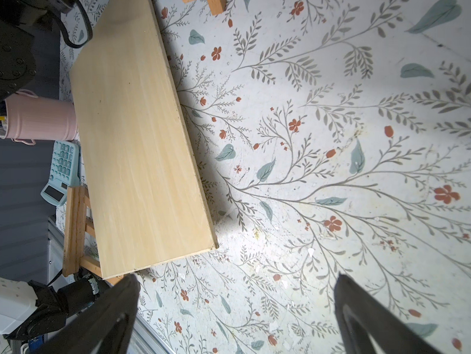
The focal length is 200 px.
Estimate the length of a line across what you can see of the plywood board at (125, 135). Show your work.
Real size: about 44.2 cm
Endpoints: (96, 25), (160, 262)
Apparent size = sqrt((160 - 96)^2 + (262 - 25)^2) = 245 px
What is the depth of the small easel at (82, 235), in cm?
43.8
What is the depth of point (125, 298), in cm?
8.5
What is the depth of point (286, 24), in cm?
21.7
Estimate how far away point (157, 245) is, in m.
0.297
